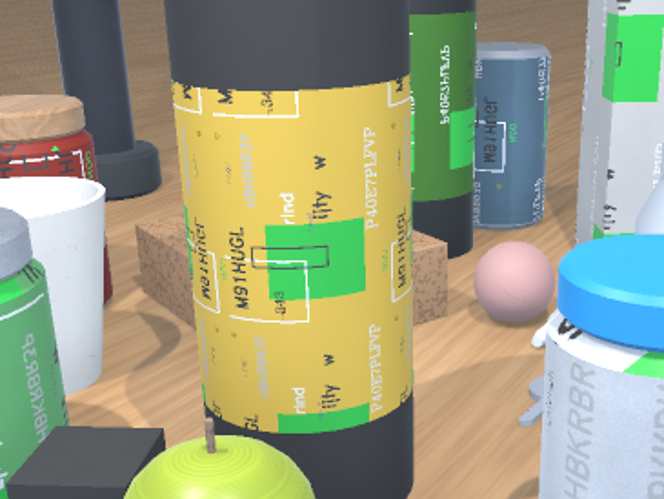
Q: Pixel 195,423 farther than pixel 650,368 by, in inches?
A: 6.7
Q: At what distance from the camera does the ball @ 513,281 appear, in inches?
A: 18.6
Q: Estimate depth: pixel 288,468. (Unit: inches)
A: 10.7
